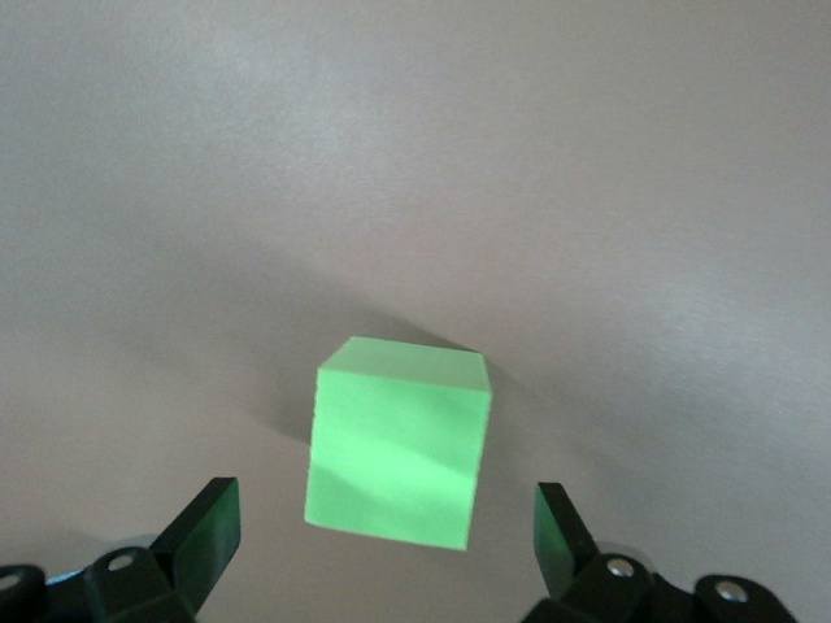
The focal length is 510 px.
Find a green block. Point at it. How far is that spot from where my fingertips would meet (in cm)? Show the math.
Where the fingertips would meet: pixel (387, 507), depth ≈ 16.4 cm
Green block: pixel (403, 409), depth ≈ 17.4 cm
Forward = object depth - fingertip depth = 17.4 - 16.4 = 1.0 cm
Right of the fingertips ≈ 0.5 cm
Down from the fingertips ≈ -3.0 cm
Distance = √(forward² + right² + down²) = √(1.0² + 0.5² + (-3.0)²) = 3.2 cm
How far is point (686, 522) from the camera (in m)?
0.238
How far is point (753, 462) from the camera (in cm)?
23.1
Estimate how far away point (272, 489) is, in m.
0.249
